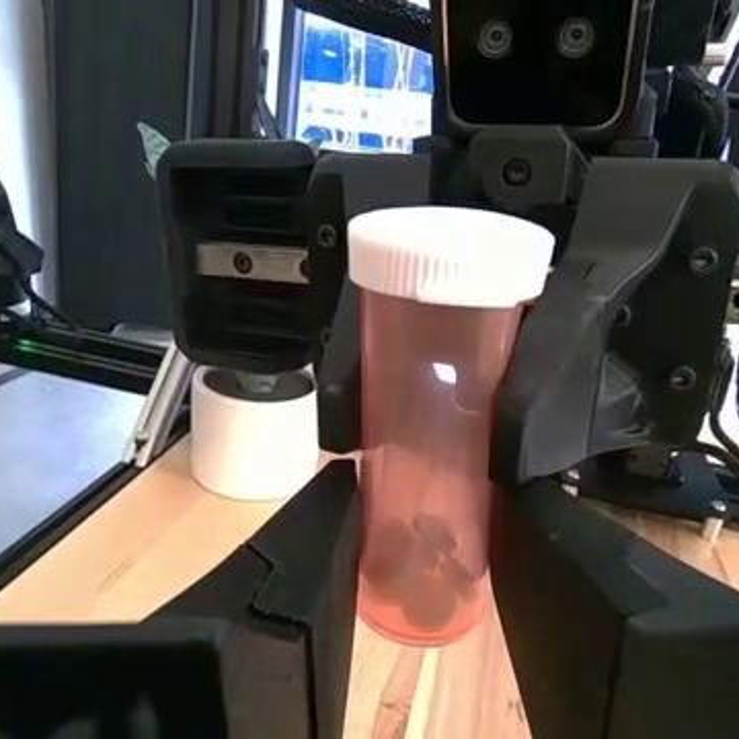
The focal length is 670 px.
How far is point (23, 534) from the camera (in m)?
0.403
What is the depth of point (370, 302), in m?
0.091
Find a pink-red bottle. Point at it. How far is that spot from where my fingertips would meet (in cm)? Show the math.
Where the fingertips would meet: pixel (428, 485), depth ≈ 10.9 cm
Pink-red bottle: pixel (448, 263), depth ≈ 8.1 cm
Forward = object depth − fingertip depth = 8.1 − 10.9 = -2.8 cm
Right of the fingertips ≈ 0.0 cm
Down from the fingertips ≈ -3.2 cm
Total distance = √(forward² + right² + down²) = √((-2.8)² + 0.0² + (-3.2)²) = 4.3 cm
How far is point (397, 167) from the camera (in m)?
0.150
